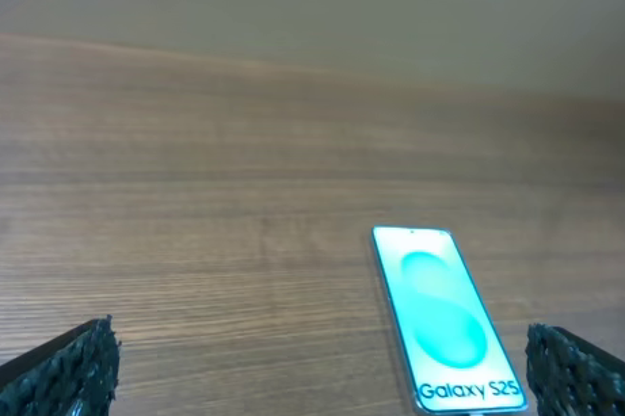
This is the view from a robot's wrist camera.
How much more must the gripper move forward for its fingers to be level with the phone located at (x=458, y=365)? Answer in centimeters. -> Along the tool axis, the phone located at (x=458, y=365) sits beyond the tool tip by 12.5 centimeters.
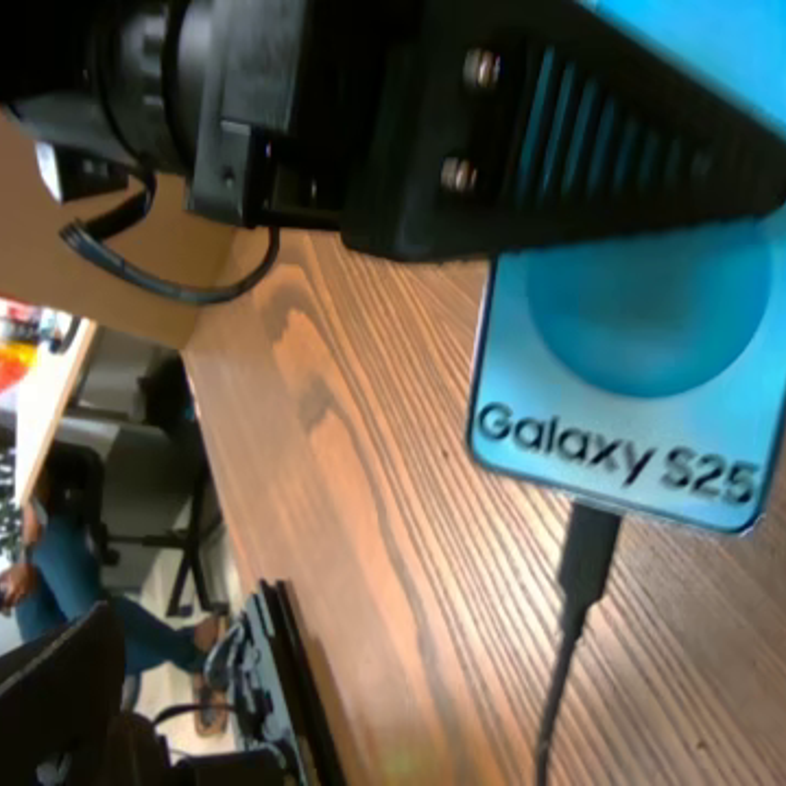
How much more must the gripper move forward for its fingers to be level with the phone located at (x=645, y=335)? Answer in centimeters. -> Along the tool axis, the phone located at (x=645, y=335) sits beyond the tool tip by 7.2 centimeters.
